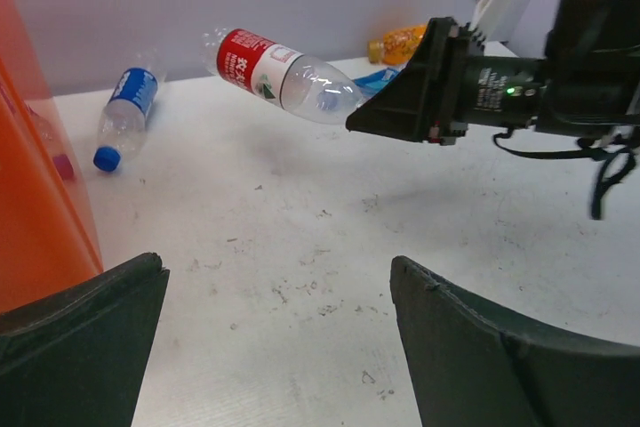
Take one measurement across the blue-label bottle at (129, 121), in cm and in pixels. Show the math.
Real size ≈ 5.8 cm
Edge pixels: (102, 114), (145, 125)
Size in pixels = sqrt((145 - 102)^2 + (125 - 114)^2) = 44 px
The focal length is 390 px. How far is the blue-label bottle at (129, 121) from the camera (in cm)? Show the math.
Distance from the camera = focal length * real size / size in pixels = 390 * 5.8 / 44 = 51.4 cm
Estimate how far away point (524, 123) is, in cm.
30.8
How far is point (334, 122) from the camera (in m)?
0.40
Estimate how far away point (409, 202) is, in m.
0.52
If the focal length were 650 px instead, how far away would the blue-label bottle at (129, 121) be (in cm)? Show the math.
Distance from the camera = focal length * real size / size in pixels = 650 * 5.8 / 44 = 85.7 cm
